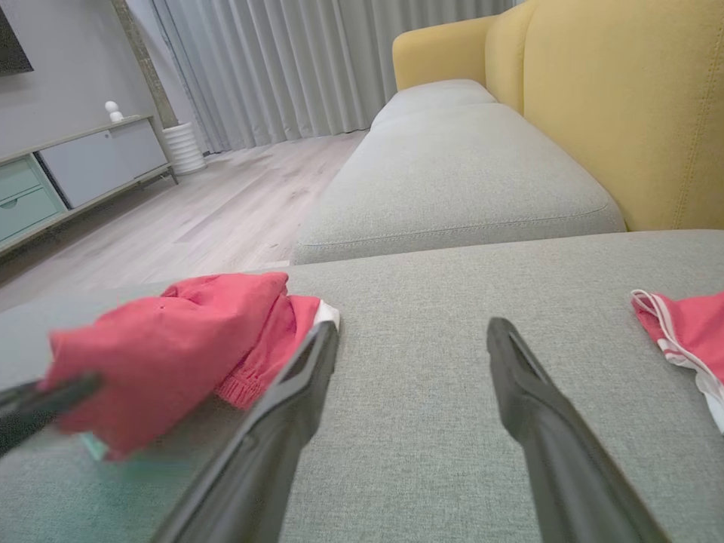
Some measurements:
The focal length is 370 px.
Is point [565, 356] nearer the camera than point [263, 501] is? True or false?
false
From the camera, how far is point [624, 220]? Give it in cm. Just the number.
54.2
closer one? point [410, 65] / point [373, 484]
point [373, 484]
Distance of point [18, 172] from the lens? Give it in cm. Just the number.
195.5
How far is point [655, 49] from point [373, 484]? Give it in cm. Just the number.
64.1
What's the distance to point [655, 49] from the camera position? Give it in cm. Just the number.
47.2
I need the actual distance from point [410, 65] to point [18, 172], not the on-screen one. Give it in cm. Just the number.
225.4
